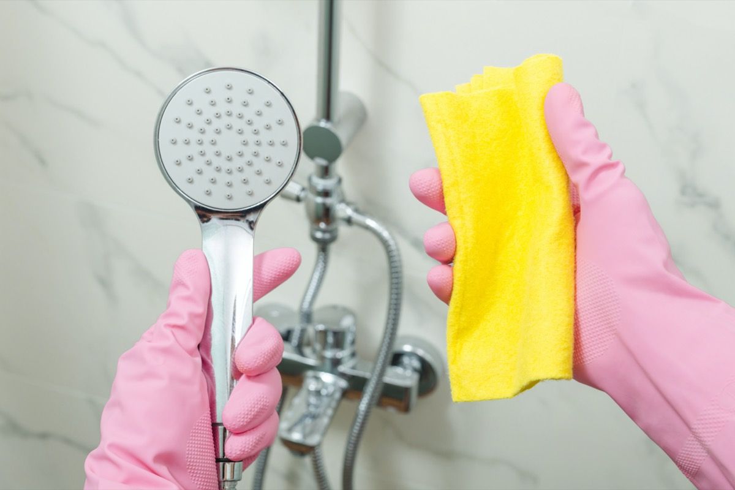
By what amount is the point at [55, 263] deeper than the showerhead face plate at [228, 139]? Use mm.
327 millimetres behind.
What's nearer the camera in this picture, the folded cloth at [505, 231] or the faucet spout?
Looks like the folded cloth.
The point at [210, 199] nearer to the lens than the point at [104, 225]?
Yes
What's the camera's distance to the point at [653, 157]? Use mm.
I'd say 760 millimetres.
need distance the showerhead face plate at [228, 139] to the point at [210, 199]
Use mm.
It's about 37 millimetres.
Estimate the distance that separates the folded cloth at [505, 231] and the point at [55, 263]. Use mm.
Just about 472 millimetres.
